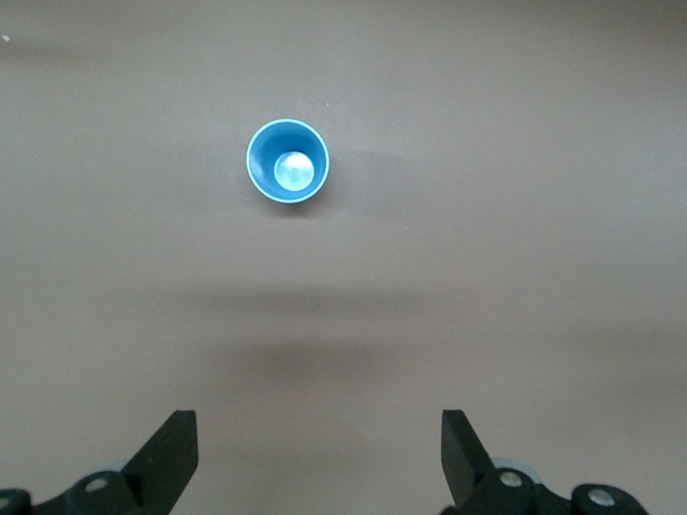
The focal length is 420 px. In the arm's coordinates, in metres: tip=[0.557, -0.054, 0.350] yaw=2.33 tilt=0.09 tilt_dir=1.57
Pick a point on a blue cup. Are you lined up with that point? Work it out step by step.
Blue cup: at (287, 156)
Spot straight below the gripper: (318, 267)
Offset right in the picture ≈ -0.035 m
Offset up in the picture ≈ 0.138 m
Picture right, in the arm's axes = (cos(yaw), sin(yaw)) = (cos(2.33), sin(2.33)) = (-0.688, 0.725)
Picture up, in the arm's axes = (-sin(yaw), cos(yaw)) = (-0.725, -0.688)
Move = offset right × picture right + offset up × picture up = -0.035 × (-0.688, 0.725) + 0.138 × (-0.725, -0.688) = (-0.076, -0.120) m
Target = tip + move = (0.557, -0.054) + (-0.076, -0.120) = (0.481, -0.174) m
Length of the move = √((-0.076)² + (-0.120)²) = 0.142 m
Lined up (within 0.02 m)? 0.142 ≥ 0.02, so no
